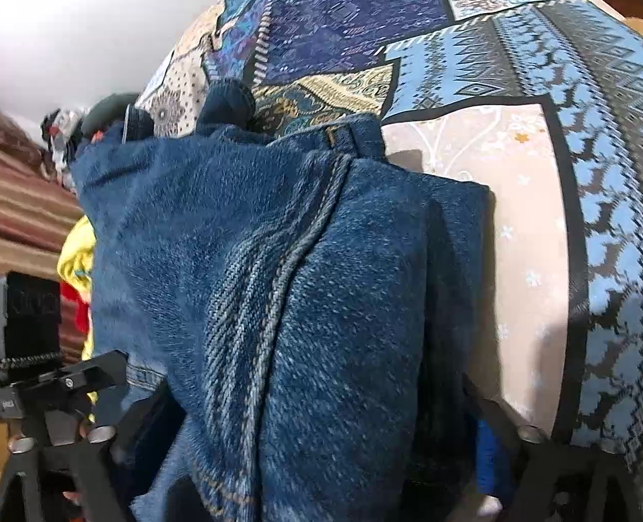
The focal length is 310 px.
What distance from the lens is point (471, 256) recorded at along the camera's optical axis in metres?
0.09

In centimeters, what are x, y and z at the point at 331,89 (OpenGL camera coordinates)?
(0.8, 12.7, -20.7)

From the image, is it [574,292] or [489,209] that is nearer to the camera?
[574,292]

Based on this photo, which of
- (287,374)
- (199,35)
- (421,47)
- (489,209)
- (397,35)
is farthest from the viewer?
(199,35)

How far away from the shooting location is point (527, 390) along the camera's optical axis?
7.6 cm

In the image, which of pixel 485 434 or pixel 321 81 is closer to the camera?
pixel 485 434

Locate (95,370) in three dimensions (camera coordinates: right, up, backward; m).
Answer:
(-0.115, -0.053, -0.122)

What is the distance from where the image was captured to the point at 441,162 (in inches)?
4.82

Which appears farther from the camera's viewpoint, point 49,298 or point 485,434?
point 49,298

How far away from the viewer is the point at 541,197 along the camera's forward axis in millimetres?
89

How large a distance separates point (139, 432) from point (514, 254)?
0.12m

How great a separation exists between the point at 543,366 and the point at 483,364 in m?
0.02

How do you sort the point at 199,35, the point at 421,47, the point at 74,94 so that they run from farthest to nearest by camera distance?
the point at 74,94, the point at 199,35, the point at 421,47

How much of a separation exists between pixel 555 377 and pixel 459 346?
34 millimetres

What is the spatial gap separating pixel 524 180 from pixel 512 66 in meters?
0.08

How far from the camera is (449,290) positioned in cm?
8.9

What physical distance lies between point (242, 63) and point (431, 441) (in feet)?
1.25

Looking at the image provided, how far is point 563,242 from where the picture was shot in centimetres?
8.0

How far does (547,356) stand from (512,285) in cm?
2.6

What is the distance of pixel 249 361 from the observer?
0.207 feet

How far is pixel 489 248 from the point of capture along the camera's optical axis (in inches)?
3.87

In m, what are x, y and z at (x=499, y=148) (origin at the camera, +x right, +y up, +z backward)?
(0.070, 0.046, -0.105)

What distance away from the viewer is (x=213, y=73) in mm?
422
